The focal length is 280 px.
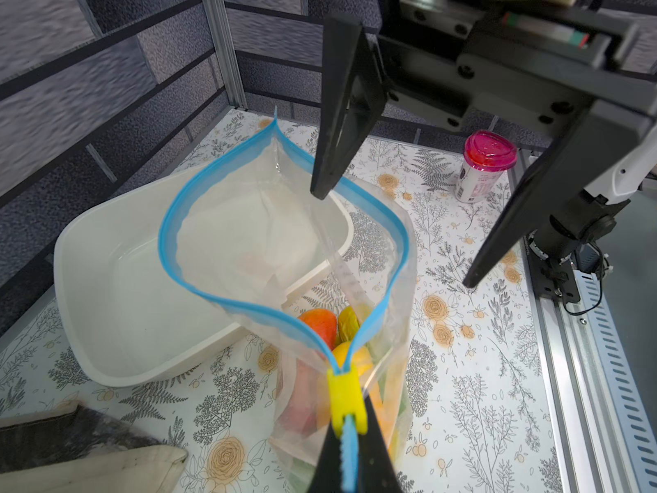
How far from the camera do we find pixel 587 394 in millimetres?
350

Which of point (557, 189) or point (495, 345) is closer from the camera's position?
point (557, 189)

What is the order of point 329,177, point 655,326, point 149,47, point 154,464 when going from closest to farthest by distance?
point 329,177
point 154,464
point 655,326
point 149,47

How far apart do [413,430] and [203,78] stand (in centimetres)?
79.6

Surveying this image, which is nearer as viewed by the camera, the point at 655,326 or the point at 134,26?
the point at 655,326

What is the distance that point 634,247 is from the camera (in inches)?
19.29

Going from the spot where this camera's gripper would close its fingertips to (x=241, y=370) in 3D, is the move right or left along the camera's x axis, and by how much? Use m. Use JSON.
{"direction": "left", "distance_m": 0.120}

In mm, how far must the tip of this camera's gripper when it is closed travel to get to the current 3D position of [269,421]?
294

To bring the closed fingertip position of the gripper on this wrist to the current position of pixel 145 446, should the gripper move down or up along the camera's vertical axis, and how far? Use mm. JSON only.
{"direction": "down", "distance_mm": 134}

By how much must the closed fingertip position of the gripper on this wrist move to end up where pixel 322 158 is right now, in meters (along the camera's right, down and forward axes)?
(-0.010, -0.094, 0.052)

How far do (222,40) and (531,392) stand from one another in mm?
903

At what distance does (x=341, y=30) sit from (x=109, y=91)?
1.806ft

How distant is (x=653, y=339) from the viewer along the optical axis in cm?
38.9

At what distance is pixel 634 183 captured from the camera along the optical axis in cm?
31.4

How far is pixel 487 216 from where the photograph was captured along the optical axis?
0.533 meters

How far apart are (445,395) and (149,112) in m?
0.698

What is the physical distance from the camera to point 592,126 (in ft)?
0.302

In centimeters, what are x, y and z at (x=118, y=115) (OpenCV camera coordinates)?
(-36.8, -21.6, 51.4)

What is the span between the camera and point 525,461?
311 mm

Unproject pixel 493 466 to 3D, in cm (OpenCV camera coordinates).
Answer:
(19.3, 24.1, 31.0)

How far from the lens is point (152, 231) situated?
0.479 meters

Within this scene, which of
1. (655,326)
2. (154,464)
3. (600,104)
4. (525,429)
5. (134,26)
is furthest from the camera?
(134,26)

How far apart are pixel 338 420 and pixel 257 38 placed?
81.0 centimetres

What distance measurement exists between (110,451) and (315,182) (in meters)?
0.346

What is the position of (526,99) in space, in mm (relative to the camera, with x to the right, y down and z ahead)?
(86, -60, 113)

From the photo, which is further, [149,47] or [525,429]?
[149,47]

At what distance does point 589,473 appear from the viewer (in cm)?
30.3
